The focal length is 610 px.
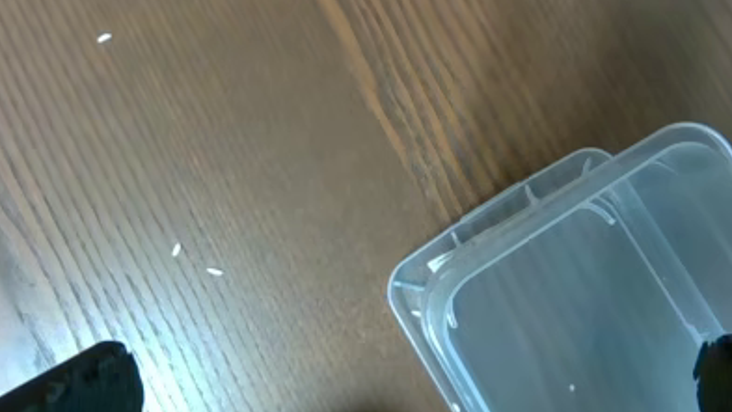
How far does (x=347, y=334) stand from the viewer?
1.008ft

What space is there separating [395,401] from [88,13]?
24.9cm

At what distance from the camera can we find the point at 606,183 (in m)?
0.314

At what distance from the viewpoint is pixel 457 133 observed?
0.318m

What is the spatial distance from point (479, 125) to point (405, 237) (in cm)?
7.2

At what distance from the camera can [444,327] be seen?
30.6cm

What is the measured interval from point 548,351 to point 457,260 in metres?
0.067

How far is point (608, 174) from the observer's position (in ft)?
1.037

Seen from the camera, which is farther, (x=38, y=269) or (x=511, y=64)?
(x=511, y=64)

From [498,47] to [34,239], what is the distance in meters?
0.253

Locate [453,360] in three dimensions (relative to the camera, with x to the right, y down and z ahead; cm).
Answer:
(4.4, 7.7, 30.7)

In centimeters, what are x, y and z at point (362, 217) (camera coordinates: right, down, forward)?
(-0.1, 0.5, 31.2)

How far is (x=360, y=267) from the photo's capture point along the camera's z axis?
310 mm

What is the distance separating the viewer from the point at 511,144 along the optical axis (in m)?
0.319

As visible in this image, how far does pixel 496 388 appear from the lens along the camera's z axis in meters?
0.308

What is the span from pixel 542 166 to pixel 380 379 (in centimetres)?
13.8

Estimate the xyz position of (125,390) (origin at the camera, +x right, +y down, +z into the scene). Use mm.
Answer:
(-37, 28, 98)

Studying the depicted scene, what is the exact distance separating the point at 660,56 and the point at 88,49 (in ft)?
1.013

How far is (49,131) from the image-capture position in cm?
30.6
